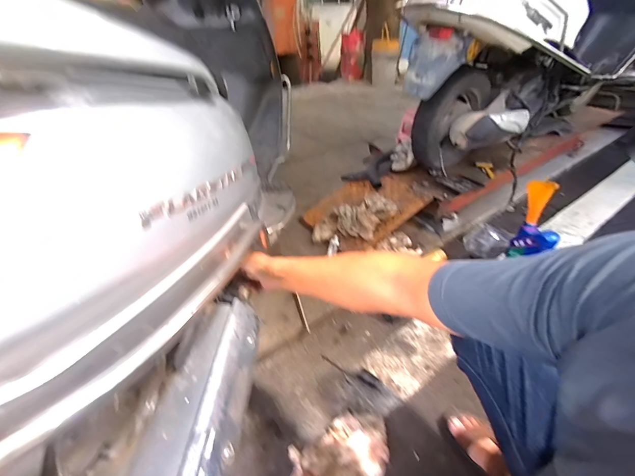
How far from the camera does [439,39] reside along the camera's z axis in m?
1.016

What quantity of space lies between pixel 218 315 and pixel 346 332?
46.5 cm

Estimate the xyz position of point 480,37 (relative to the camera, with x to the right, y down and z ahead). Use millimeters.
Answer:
(493, -604, 927)

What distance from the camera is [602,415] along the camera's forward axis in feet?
0.657

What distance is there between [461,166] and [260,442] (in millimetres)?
1259

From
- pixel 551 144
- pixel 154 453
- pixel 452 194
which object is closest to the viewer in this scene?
pixel 154 453

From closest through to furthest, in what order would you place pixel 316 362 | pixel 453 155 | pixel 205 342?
pixel 205 342 → pixel 316 362 → pixel 453 155

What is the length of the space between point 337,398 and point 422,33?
45.84 inches

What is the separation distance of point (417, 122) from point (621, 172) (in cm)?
135.8

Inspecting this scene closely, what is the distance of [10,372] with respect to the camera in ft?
0.640

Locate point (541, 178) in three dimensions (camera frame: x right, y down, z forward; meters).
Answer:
(1.170, -0.313, 1.605)

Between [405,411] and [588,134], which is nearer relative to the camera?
[405,411]

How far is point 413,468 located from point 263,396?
0.371m

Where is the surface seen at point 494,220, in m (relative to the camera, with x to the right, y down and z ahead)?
(0.781, -0.077, 1.352)

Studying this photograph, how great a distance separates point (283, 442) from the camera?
0.688 metres

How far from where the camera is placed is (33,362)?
20.9 cm

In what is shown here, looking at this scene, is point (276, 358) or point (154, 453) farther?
point (276, 358)

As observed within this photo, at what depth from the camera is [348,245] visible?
1.123 metres

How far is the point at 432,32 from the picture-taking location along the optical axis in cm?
100.9

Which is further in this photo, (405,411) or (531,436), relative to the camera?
(405,411)

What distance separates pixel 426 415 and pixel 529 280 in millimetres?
628

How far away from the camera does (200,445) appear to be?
1.189 ft

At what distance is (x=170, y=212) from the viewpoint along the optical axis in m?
0.309
